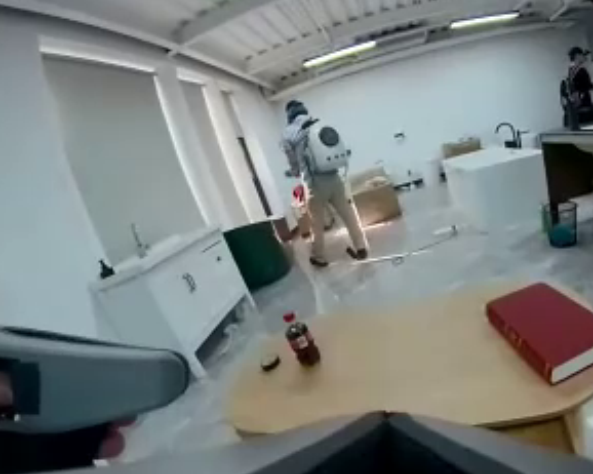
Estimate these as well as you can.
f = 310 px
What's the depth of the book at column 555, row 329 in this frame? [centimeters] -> I'd estimate 45.5 centimeters.
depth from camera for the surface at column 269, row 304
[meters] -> It's roughly 2.710 meters from the lens.
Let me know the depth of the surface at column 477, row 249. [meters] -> It's 2.067 meters away.
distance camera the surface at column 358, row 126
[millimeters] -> Looks like 5308 millimeters.
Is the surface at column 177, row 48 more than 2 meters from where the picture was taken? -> yes
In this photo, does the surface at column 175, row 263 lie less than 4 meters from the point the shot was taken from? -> yes
